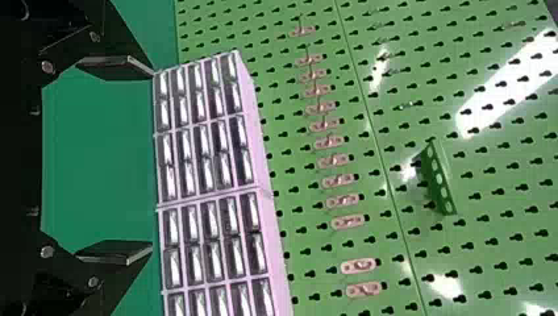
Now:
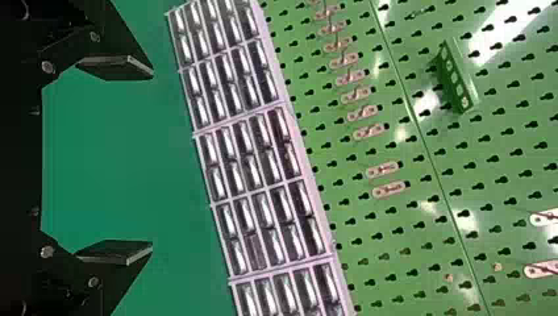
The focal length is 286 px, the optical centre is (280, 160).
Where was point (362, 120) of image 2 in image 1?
[342, 208]
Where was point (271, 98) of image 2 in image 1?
[246, 180]
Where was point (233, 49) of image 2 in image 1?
[213, 122]
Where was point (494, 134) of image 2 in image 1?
[478, 243]
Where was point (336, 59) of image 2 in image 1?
[321, 140]
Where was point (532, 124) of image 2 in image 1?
[517, 237]
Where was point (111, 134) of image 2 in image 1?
[45, 223]
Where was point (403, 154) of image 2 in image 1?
[381, 252]
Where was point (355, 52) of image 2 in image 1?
[342, 135]
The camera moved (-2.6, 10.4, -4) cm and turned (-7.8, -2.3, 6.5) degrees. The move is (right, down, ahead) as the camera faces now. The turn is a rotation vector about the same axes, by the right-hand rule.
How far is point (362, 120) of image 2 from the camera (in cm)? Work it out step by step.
Match in image 1: (342, 208)
Lens distortion: small
Without the rotation = (342, 208) rotated by (7.8, 2.3, -6.5) degrees = (356, 161)
Shift in y = 161 − 120 = 41 px
Pixels from centre = 161 − 160 = 1 px
Depth = (focal length × move down − pixels from centre × move ahead) / shift = (286 × 10.4 − 1 × (-4)) / 41 = (2974.4 − (-4)) / 41 = 2978.4 / 41 = 72.6 cm
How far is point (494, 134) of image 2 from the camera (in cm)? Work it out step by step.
Match in image 1: (478, 243)
Lens distortion: small
Without the rotation = (478, 243) rotated by (7.8, 2.3, -6.5) degrees = (496, 181)
Shift in y = 181 − 134 = 47 px
Pixels from centre = 181 − 160 = 21 px
Depth = (focal length × move down − pixels from centre × move ahead) / shift = (286 × 10.4 − 21 × (-4)) / 47 = (2974.4 − (-84)) / 47 = 3058.4 / 47 = 65.1 cm
